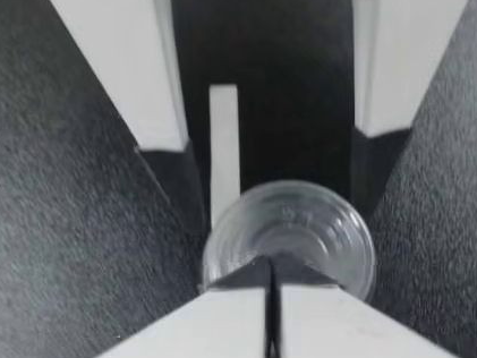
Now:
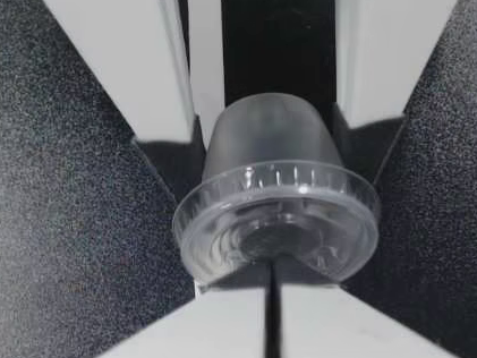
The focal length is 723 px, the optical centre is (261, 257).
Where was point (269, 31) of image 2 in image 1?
[279, 132]
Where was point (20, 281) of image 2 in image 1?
[67, 338]
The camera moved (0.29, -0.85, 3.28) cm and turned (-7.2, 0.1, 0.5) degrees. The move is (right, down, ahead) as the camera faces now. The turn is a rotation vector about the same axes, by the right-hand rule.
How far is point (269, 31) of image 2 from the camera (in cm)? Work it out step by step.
Match in image 1: (279, 132)
Lens distortion: small
With the camera's turn undone = (279, 132) rotated by (7.2, -0.1, -0.5) degrees = (277, 36)
Shift in x = 277 - 269 = 8 px, too small to triangulate
Depth by eye ≈ 19.1 cm
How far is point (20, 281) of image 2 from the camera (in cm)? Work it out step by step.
Match in image 1: (67, 338)
Lens distortion: small
With the camera's turn undone = (67, 338) rotated by (7.2, -0.1, -0.5) degrees = (67, 249)
Shift in x = 67 - 20 = 47 px
Pixels from centre = 67 - 261 = -194 px
Depth = (focal length * move right - pixels from centre * move ahead) / shift = (723 * 0.29 - (-194) * 3.28) / 47 = (209.67 - (-636.32)) / 47 = 845.99 / 47 = 18.0 cm
